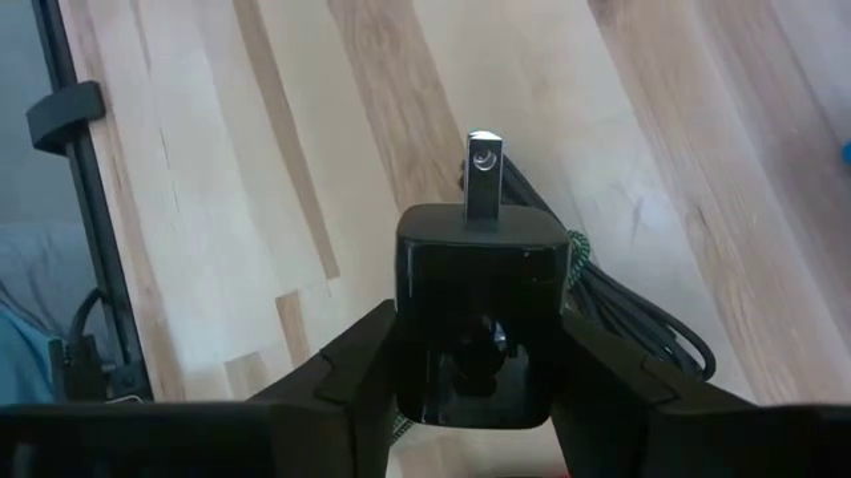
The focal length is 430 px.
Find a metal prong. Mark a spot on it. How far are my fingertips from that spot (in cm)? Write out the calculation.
Where the fingertips would meet: pixel (468, 315), depth: about 10.9 cm
Metal prong: pixel (483, 170), depth: about 8.1 cm
Ahead = object depth - fingertip depth = 8.1 - 10.9 = -2.8 cm
Right of the fingertips: about 0.0 cm
Down from the fingertips: about -3.2 cm
Distance = sqrt(ahead^2 + right^2 + down^2) = sqrt((-2.8)^2 + 0.0^2 + (-3.2)^2) = 4.3 cm
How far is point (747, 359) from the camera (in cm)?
20.3
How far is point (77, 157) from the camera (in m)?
0.293
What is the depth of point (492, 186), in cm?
8.3
